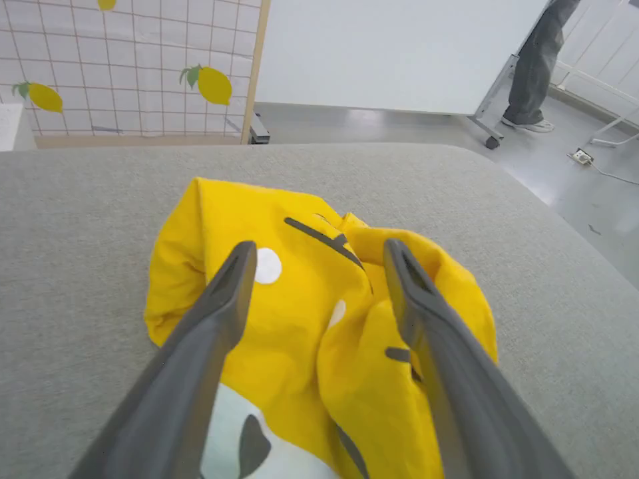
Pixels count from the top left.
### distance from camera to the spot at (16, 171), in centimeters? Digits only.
21.9

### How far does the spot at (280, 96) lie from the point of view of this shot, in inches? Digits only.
39.7

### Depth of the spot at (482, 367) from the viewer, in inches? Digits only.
2.5

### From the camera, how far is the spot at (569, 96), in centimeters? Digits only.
265.0

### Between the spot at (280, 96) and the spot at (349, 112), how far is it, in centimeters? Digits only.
38.3

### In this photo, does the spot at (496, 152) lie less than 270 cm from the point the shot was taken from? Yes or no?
Yes.

